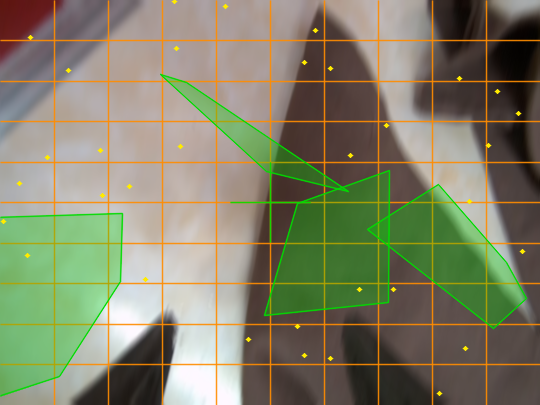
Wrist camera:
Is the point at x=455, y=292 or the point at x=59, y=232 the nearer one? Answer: the point at x=59, y=232
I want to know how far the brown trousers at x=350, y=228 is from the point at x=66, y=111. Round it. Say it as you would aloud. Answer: eight inches
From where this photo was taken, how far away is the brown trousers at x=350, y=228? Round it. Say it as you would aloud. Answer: seven inches
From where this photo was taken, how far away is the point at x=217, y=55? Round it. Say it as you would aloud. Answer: six inches
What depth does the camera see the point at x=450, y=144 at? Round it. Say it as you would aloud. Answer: eight inches
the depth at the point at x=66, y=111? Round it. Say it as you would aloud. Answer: five inches
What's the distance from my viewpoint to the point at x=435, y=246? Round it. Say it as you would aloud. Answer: eight inches
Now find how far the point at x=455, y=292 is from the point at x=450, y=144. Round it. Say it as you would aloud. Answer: four inches
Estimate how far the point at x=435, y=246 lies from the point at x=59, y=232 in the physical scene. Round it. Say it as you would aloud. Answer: eleven inches
